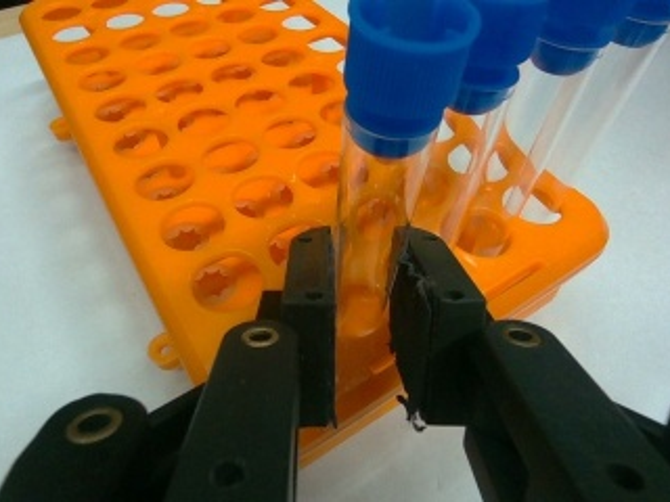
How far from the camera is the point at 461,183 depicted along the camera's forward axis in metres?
0.102

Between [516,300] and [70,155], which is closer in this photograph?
[516,300]

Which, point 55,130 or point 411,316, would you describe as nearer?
point 411,316

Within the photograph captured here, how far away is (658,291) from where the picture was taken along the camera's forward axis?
17.9cm

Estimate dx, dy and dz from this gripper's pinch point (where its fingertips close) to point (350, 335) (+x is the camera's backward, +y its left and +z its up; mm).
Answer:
(20, 3, -10)

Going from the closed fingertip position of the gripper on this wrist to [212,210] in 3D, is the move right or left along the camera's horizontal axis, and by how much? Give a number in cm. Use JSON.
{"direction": "left", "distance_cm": 4.3}

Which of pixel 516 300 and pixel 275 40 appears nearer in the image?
pixel 516 300

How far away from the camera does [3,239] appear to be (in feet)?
0.608

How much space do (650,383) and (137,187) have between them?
0.592ft

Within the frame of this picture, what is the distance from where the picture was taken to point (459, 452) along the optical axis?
0.140m

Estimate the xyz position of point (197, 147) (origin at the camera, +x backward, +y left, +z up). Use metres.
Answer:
(-0.151, 0.046, 0.035)

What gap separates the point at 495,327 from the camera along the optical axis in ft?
0.245

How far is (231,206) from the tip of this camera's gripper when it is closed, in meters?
0.047

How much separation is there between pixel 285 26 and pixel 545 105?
0.498 ft

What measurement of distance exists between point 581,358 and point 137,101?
0.186 metres

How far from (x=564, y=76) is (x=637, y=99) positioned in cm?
22.0

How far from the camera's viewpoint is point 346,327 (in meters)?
0.093

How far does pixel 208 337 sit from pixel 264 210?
0.047 meters

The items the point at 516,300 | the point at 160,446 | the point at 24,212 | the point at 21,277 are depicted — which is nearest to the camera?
the point at 160,446

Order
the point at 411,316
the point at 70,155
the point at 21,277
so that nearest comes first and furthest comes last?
the point at 411,316 → the point at 21,277 → the point at 70,155

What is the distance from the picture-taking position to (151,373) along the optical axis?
0.153m

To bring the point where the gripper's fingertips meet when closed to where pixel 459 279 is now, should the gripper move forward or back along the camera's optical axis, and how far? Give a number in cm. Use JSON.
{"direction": "back", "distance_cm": 3.3}

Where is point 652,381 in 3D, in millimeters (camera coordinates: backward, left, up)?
(-156, -107, -44)

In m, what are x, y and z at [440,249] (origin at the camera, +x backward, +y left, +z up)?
(-0.092, -0.021, 0.000)

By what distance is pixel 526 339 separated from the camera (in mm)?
74

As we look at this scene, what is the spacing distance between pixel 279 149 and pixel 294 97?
0.031 metres

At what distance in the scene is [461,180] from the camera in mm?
103
